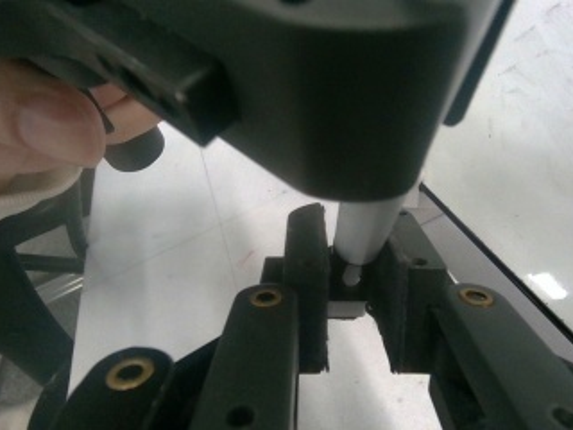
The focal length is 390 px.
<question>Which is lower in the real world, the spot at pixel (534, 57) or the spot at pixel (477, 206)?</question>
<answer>The spot at pixel (477, 206).</answer>
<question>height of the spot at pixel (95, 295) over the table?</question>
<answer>Approximately 0 millimetres.</answer>
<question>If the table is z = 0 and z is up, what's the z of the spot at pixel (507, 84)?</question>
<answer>Approximately 68 millimetres.</answer>
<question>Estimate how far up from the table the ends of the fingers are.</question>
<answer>Approximately 90 millimetres.</answer>
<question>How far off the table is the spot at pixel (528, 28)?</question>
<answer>Approximately 82 millimetres.</answer>
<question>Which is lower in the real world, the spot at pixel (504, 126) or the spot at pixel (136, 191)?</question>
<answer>The spot at pixel (136, 191).</answer>
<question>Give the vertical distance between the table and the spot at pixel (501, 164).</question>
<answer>Approximately 50 millimetres.</answer>
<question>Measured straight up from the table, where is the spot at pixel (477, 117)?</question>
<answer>Approximately 56 millimetres.</answer>
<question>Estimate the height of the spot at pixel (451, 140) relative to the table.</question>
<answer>Approximately 46 millimetres.</answer>
